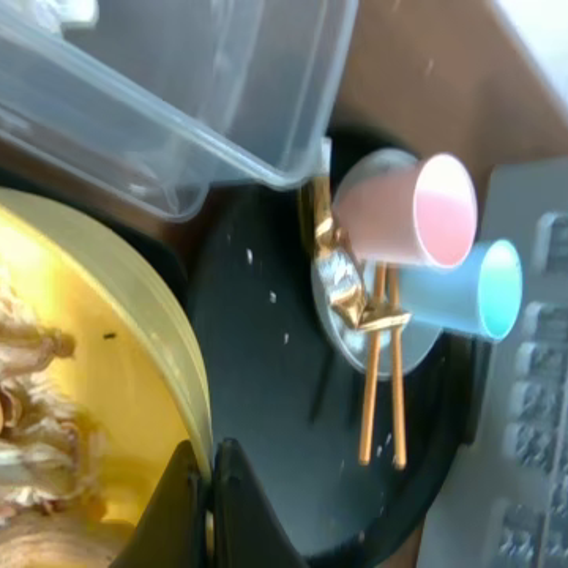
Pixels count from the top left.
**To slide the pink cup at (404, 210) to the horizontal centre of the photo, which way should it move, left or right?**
left

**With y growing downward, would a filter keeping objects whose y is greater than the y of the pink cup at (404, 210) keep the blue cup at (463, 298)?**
yes

